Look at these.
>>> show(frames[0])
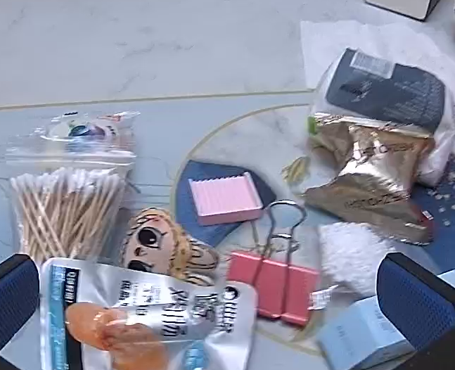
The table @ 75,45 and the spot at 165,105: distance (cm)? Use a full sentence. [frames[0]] The real-world distance between the table @ 75,45 and the spot at 165,105 is approximately 14.4 cm.
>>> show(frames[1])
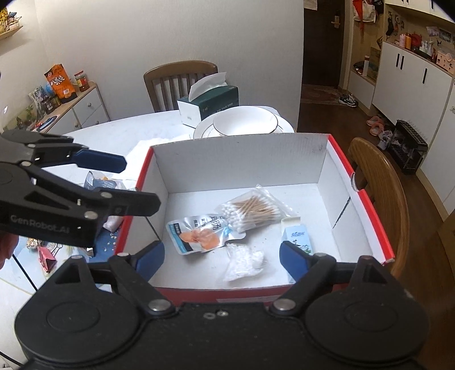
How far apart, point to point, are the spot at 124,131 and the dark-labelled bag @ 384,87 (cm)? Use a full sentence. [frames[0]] The spot at 124,131 and the dark-labelled bag @ 384,87 are 19.3 cm apart.
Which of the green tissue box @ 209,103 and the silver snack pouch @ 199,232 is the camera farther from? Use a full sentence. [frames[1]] Of the green tissue box @ 209,103 and the silver snack pouch @ 199,232, the camera is farther from the green tissue box.
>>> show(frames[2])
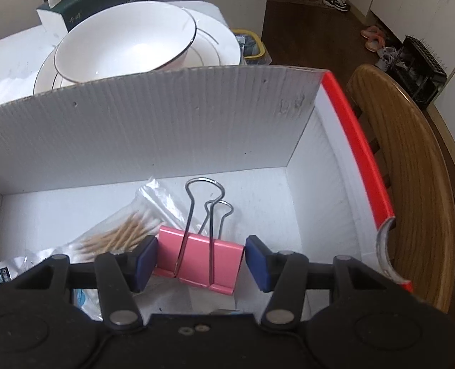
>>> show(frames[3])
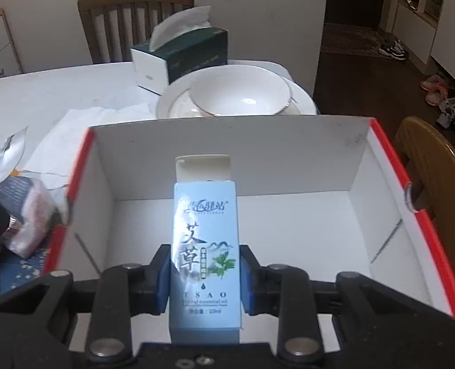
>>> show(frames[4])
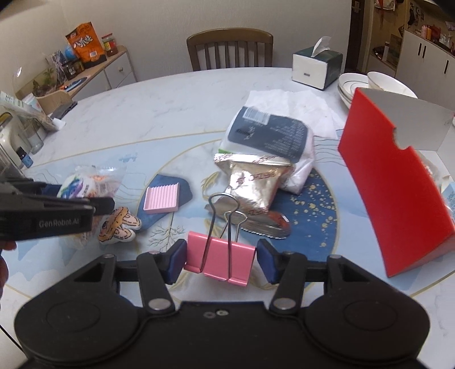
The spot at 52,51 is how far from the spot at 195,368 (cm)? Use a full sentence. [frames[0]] distance from the spot at 195,368 to the spot at 52,51 is roughly 37.0 cm
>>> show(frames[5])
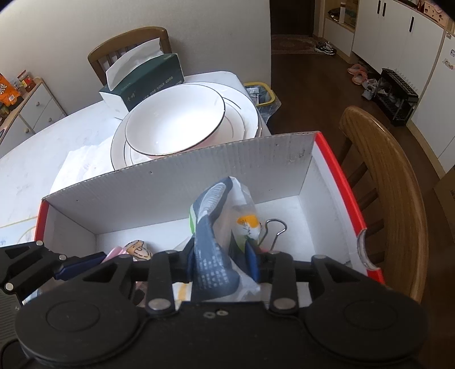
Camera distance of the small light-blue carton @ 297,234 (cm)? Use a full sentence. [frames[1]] From the look of it, the small light-blue carton @ 297,234 is 26.5 cm from the camera.
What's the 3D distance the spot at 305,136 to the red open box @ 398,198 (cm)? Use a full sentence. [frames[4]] Going straight from the spot at 305,136 to the red open box @ 398,198 covers 12.8 cm.
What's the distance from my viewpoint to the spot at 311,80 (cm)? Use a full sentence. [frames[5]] In camera coordinates, the spot at 311,80 has a depth of 155.3 cm.
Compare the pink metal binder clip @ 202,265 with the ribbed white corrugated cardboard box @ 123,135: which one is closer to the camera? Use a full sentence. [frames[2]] Between the pink metal binder clip @ 202,265 and the ribbed white corrugated cardboard box @ 123,135, the one that comes first in depth is the pink metal binder clip.
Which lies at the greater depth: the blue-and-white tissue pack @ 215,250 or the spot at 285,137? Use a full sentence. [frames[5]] Comparing the spot at 285,137 and the blue-and-white tissue pack @ 215,250, the more distant object is the spot at 285,137.
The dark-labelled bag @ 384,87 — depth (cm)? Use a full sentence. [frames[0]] The dark-labelled bag @ 384,87 lies at roughly 37.9 cm from the camera.
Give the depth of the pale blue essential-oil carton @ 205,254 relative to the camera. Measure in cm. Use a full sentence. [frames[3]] In camera coordinates, the pale blue essential-oil carton @ 205,254 has a depth of 12.9 cm.
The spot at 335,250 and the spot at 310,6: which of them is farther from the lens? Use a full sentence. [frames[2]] Comparing the spot at 335,250 with the spot at 310,6, the object at greater depth is the spot at 310,6.
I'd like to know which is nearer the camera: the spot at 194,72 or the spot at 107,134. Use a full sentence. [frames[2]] For the spot at 194,72 versus the spot at 107,134, closer to the camera is the spot at 194,72.
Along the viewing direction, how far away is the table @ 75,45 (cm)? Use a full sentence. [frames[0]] The table @ 75,45 sits 51.2 cm from the camera.
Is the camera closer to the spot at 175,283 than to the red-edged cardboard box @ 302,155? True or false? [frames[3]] True
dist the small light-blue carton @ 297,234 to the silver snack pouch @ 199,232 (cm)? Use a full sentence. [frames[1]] Measured point to point, the small light-blue carton @ 297,234 and the silver snack pouch @ 199,232 are 13.7 cm apart.
